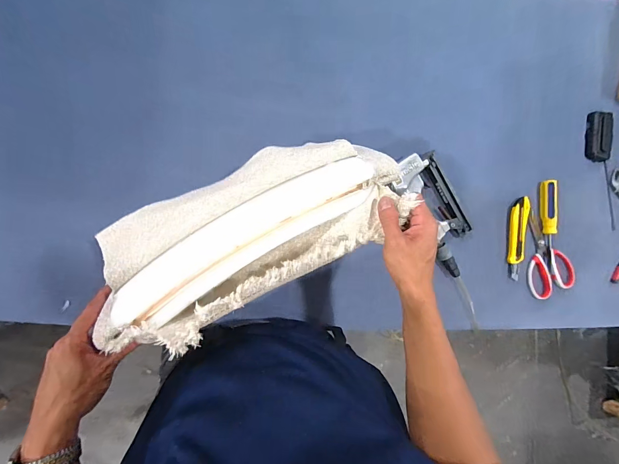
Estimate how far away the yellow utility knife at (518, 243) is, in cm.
65.4
